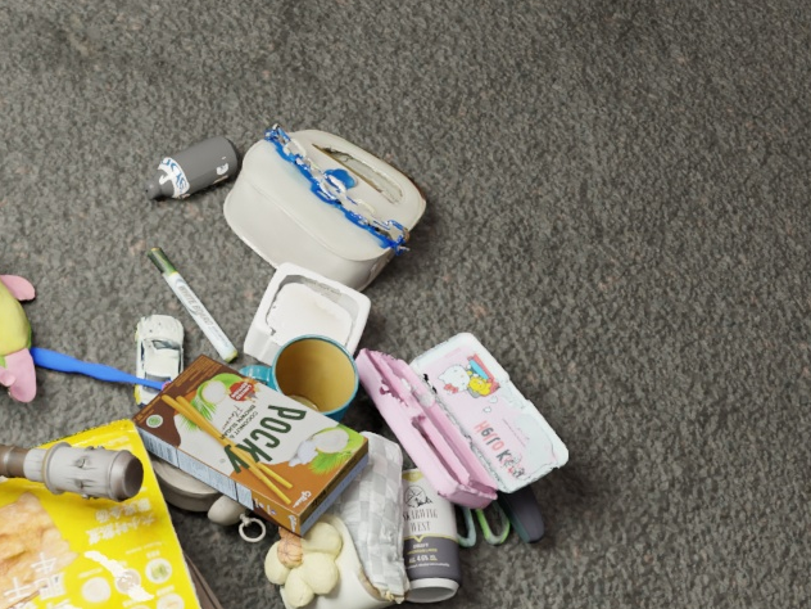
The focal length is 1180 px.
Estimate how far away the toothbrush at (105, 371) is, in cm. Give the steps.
Edges: (29, 352), (162, 389)
Actual size parallel to the image plane ≈ 13.0 cm
Apparent size = √((162 - 29)² + (389 - 352)²) = 138 px
Distance = focal length × actual size / apparent size = 1180 × 13.0 / 138 = 111.2 cm
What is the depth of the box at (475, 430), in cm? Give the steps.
Edges: (366, 349), (481, 505)
Actual size parallel to the image plane ≈ 18.7 cm
Apparent size = √((481 - 366)² + (505 - 349)²) = 194 px
Distance = focal length × actual size / apparent size = 1180 × 18.7 / 194 = 113.7 cm
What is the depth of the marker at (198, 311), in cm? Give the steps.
Edges: (150, 248), (234, 361)
Actual size parallel to the image plane ≈ 14.2 cm
Apparent size = √((234 - 150)² + (361 - 248)²) = 141 px
Distance = focal length × actual size / apparent size = 1180 × 14.2 / 141 = 118.8 cm
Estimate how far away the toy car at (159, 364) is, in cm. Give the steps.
Edges: (146, 315), (145, 404)
Actual size parallel to the image plane ≈ 8.6 cm
Apparent size = √((146 - 145)² + (404 - 315)²) = 89 px
Distance = focal length × actual size / apparent size = 1180 × 8.6 / 89 = 114.0 cm
